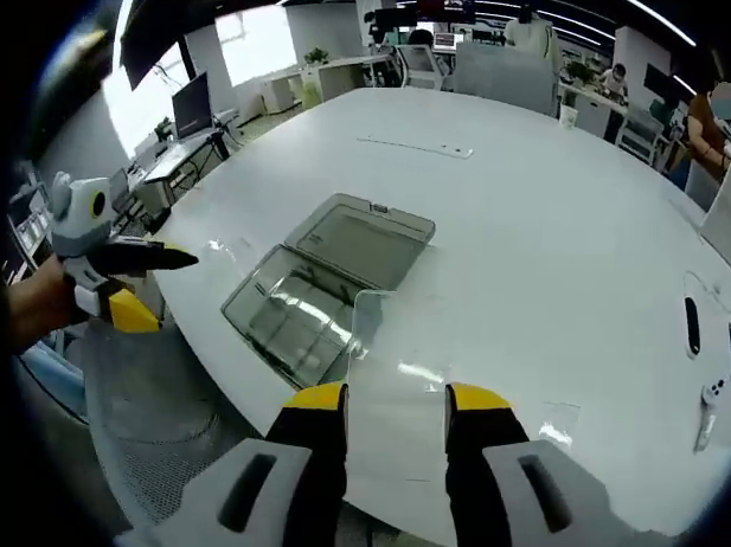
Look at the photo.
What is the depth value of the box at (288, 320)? 30 cm.
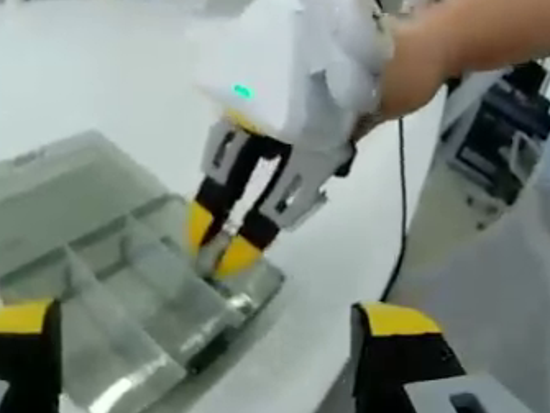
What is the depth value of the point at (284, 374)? 24 cm.
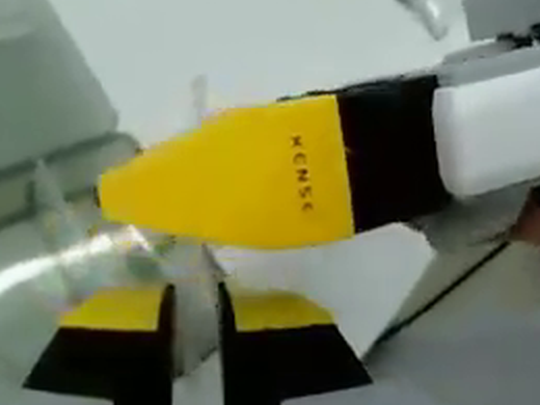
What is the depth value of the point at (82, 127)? 22 cm.
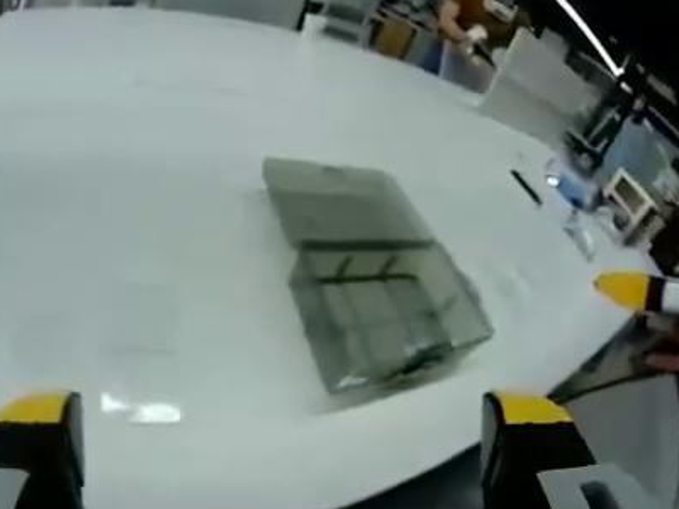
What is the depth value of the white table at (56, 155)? 29 cm.
